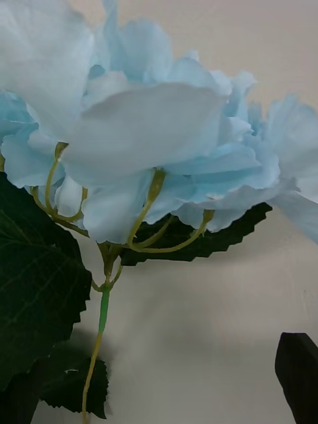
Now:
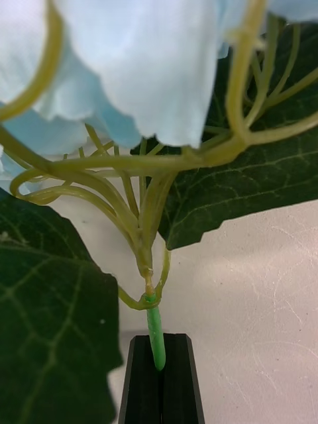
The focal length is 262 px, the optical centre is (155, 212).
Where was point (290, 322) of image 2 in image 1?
[252, 300]
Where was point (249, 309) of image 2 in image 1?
[224, 292]
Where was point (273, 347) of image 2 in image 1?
[243, 317]
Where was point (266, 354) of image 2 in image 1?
[238, 322]
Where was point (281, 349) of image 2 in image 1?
[248, 318]
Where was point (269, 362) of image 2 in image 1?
[241, 327]
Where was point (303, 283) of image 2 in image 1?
[259, 274]
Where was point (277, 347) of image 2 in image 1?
[245, 317]
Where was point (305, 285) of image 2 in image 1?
[260, 275]
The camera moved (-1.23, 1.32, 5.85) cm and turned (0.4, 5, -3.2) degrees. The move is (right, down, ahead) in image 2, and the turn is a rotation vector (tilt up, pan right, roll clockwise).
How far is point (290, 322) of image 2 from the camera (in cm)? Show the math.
In image 1: (252, 300)
Lens distortion: small
Corrected for the turn = (252, 300) rotated by (-0.4, -5, 3.2) degrees = (222, 304)
Disparity in x = 222 - 290 = -68 px
Pixels from centre = 222 - 155 = 67 px
Depth = (focal length * move right - pixels from centre * move ahead) / disparity = (262 * (-1.23) - 67 * 5.85) / (-68) = (-322.26 - 391.95) / (-68) = -714.21 / (-68) = 10.5 cm
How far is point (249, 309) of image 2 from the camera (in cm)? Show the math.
In image 1: (224, 292)
Lens distortion: small
Corrected for the turn = (224, 292) rotated by (-0.4, -5, 3.2) degrees = (196, 296)
Disparity in x = 196 - 249 = -53 px
Pixels from centre = 196 - 155 = 41 px
Depth = (focal length * move right - pixels from centre * move ahead) / disparity = (262 * (-1.23) - 41 * 5.85) / (-53) = (-322.26 - 239.85) / (-53) = -562.11 / (-53) = 10.6 cm
